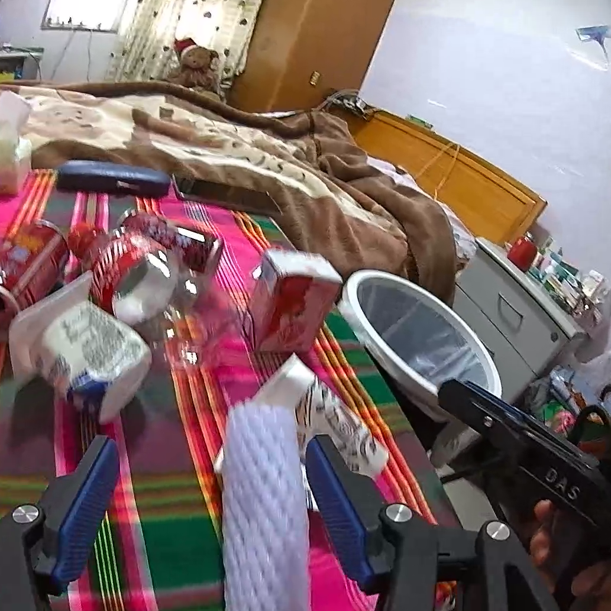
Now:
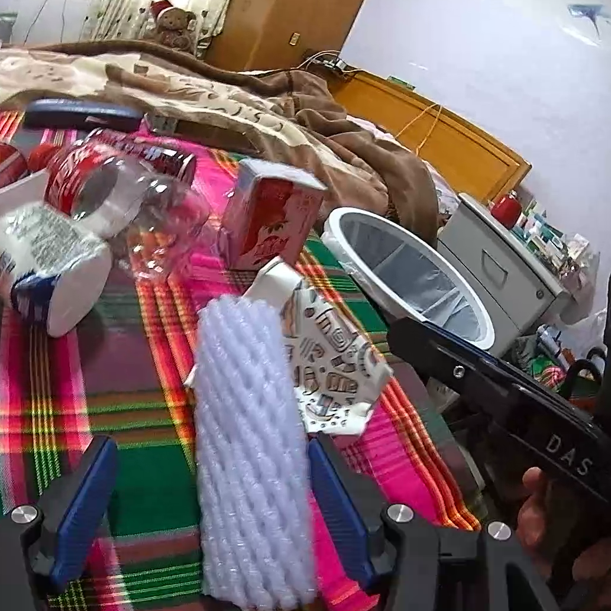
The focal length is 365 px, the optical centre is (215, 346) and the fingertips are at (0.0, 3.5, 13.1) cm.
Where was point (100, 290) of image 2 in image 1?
[142, 380]
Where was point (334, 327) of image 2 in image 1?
[341, 421]
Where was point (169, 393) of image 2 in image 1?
[200, 473]
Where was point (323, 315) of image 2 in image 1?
[332, 412]
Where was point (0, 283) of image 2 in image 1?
[57, 382]
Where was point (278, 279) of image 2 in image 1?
[295, 379]
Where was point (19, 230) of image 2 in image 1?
[71, 334]
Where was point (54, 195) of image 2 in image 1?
[97, 286]
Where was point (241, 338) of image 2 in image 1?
[261, 441]
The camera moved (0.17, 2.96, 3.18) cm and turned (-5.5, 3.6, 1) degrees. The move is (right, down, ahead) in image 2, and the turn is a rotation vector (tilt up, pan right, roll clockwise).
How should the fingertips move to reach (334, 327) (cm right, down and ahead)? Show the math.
Same point in image 1: (341, 421)
Lens distortion: too large to triangulate
Depth by eye ~ 15.2 cm
Right of the camera ~ 5.2 cm
Down from the camera ~ -0.8 cm
Offset = (right, down, depth) - fingertips = (5.2, -0.8, 15.2) - (0.0, 3.5, 13.1) = (5.2, -4.3, 2.1) cm
Between the fingers? no
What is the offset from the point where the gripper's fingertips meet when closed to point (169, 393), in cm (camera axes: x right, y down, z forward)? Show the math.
Same point in image 1: (200, 473)
Lens distortion: too large to triangulate
Depth by eye ~ 16.4 cm
Right of the camera = (x - centre x) * depth / focal length = (169 - 215) * 16.4 / 365 = -2.1 cm
Down from the camera = (y - centre y) * depth / focal length = (393 - 346) * 16.4 / 365 = 2.1 cm
Offset = (right, down, depth) - fingertips = (-2.1, 2.1, 16.4) - (0.0, 3.5, 13.1) = (-2.1, -1.4, 3.3) cm
Between the fingers? no
